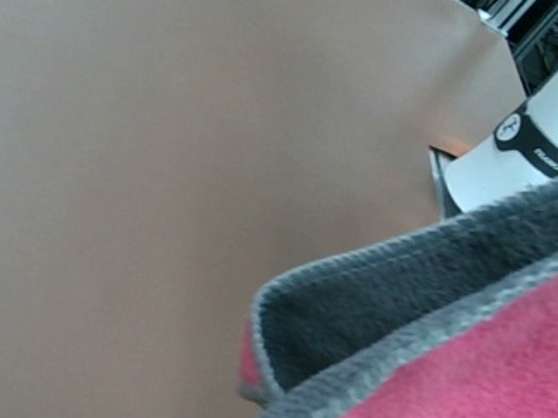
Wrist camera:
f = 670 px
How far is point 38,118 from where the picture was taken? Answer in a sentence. The camera sees point 38,118 at a depth of 62.6 centimetres.
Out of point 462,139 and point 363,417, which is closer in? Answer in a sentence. Out of point 462,139 and point 363,417, closest to the camera is point 363,417.
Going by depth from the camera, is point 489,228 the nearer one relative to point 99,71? Yes
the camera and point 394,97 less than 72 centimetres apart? No
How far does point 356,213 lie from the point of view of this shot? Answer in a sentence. Measured from the camera, point 356,213 is 79.1 centimetres away.
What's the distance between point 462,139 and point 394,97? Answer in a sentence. The 3D distance between point 462,139 and point 394,97 comes to 12.7 centimetres.
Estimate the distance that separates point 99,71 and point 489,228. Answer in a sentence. The distance separating point 99,71 and point 489,228 is roughly 61.5 centimetres.
